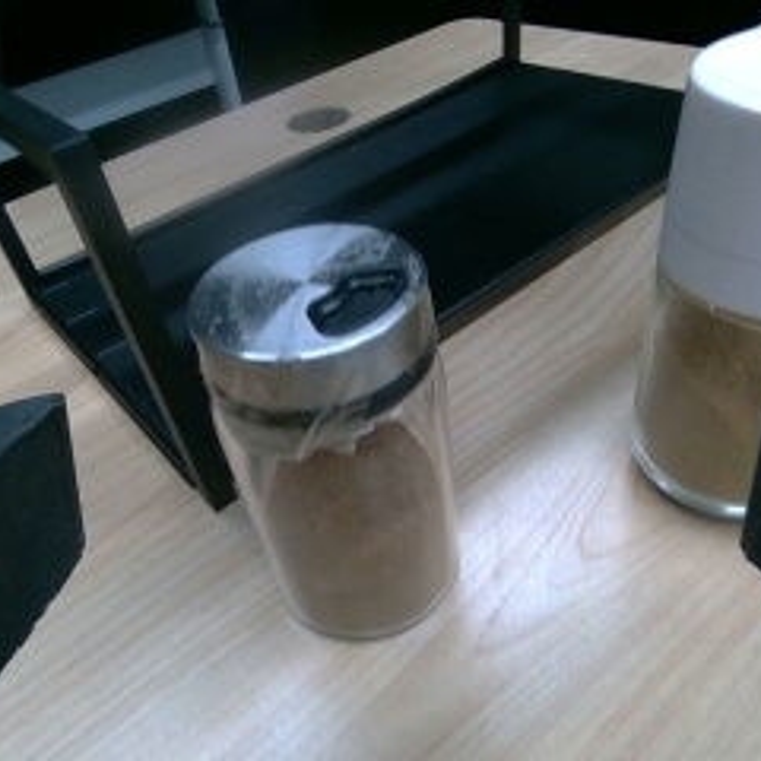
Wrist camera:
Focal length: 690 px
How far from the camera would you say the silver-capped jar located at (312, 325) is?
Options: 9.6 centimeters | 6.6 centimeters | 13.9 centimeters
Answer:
13.9 centimeters
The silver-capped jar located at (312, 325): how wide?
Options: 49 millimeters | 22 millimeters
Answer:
49 millimeters
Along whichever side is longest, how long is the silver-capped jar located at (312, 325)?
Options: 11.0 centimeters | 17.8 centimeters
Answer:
11.0 centimeters
